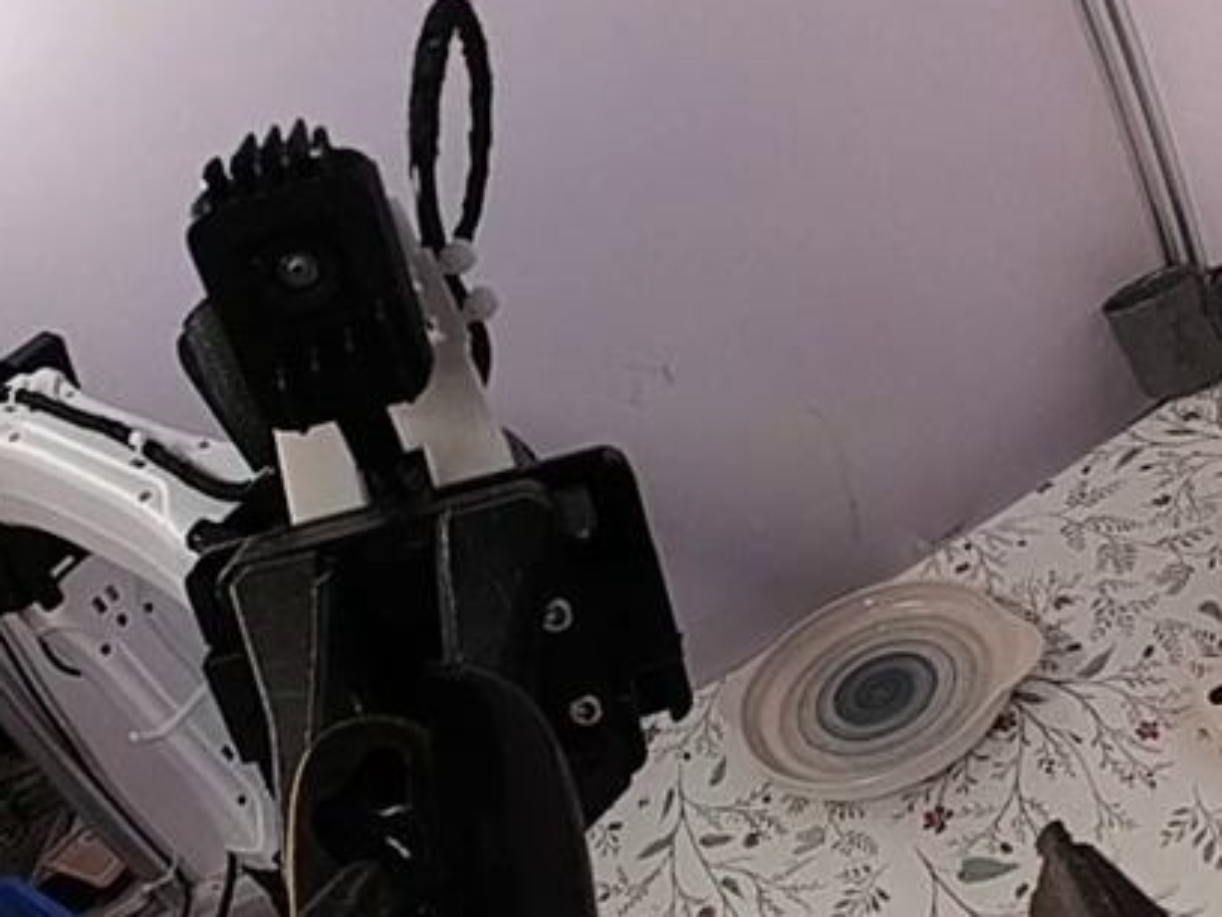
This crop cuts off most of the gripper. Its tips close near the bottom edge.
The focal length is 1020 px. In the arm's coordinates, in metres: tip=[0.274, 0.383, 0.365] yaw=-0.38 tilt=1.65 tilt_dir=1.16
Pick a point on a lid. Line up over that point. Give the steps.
Lid: at (509, 873)
Where the gripper would land: below the picture
Error right in the picture ≈ -0.023 m
Error up in the picture ≈ 0.008 m
Picture right, in the arm's axes = (cos(yaw), sin(yaw)) = (cos(-0.38), sin(-0.38)) = (0.929, -0.371)
Picture up, in the arm's axes = (-sin(yaw), cos(yaw)) = (0.371, 0.929)
Move = error right × picture right + error up × picture up = -0.023 × (0.929, -0.371) + 0.008 × (0.371, 0.929) = (-0.018, 0.016) m
Target = tip + move = (0.274, 0.383) + (-0.018, 0.016) = (0.256, 0.399) m
Distance to move = √((-0.018)² + 0.016²) = 0.024 m
Lined up already (within 0.02 m)? 0.024 ≥ 0.02, so no
